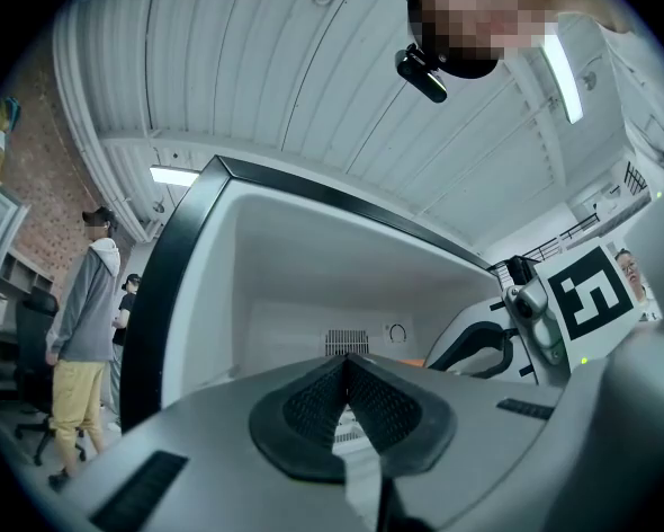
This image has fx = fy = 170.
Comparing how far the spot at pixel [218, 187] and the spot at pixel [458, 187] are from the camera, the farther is the spot at pixel [458, 187].
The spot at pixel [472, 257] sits 0.190 m from the camera.
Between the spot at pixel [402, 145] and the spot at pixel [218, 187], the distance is 1.884 m.
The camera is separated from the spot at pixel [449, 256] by 0.160 m.
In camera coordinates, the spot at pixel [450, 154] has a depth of 1.381 m.
